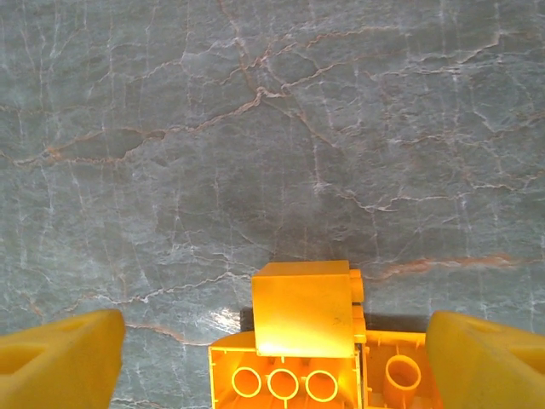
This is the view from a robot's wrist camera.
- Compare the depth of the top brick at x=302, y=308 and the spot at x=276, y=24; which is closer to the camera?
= top brick at x=302, y=308
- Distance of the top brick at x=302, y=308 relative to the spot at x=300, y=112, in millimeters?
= 89
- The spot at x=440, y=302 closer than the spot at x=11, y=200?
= yes
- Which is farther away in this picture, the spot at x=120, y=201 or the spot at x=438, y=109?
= spot at x=120, y=201
